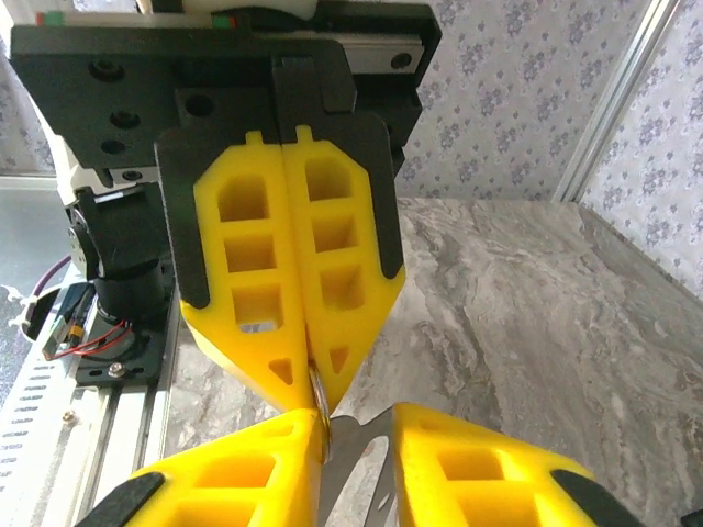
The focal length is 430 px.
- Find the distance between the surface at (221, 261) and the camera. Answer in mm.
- It's about 92 millimetres away.
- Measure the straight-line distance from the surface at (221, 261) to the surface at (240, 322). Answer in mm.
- Best guess: 18 millimetres.
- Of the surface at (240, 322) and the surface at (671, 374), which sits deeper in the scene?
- I'd go with the surface at (671, 374).
